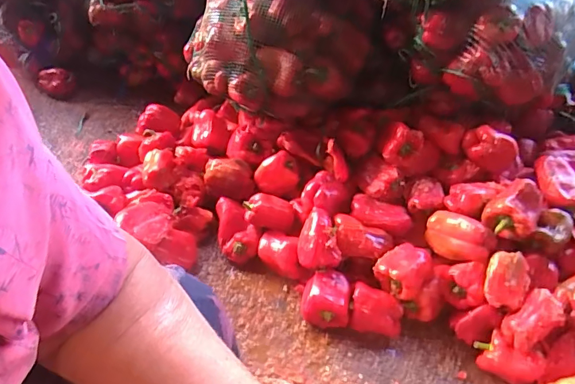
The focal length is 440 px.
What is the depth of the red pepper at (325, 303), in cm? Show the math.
Edge pixels: (325, 270), (325, 328)
True size: about 11.4 cm
Size in pixels = 328 - 270 = 58 px
Depth = focal length * true size / size in pixels = 440 * 11.4 / 58 = 86.5 cm
